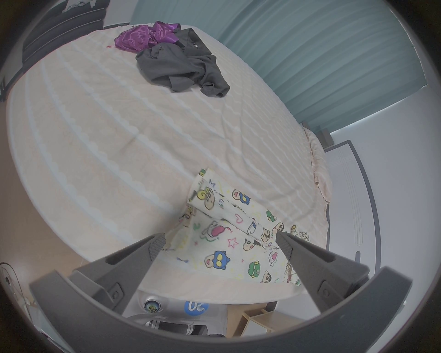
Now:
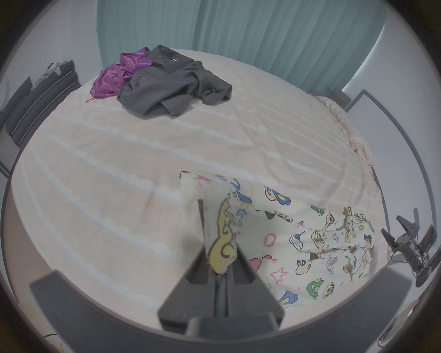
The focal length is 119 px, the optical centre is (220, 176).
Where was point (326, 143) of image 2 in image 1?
[288, 164]
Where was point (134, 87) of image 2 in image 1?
[153, 54]
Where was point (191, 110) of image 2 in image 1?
[189, 92]
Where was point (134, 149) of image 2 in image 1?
[133, 102]
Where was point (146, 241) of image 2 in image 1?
[116, 168]
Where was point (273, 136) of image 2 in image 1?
[242, 138]
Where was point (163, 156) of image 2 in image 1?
[153, 115]
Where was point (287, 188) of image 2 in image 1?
[235, 177]
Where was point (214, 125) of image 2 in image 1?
[200, 110]
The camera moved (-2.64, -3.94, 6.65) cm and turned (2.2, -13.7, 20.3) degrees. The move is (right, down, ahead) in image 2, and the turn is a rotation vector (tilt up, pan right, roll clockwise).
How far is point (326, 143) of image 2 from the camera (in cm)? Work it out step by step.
Same point in image 1: (288, 164)
Lens distortion: too large to triangulate
Depth by eye ~ 38.6 cm
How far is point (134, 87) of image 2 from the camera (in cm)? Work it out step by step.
Same point in image 1: (153, 54)
Lens distortion: too large to triangulate
Depth by eye ~ 22.4 cm
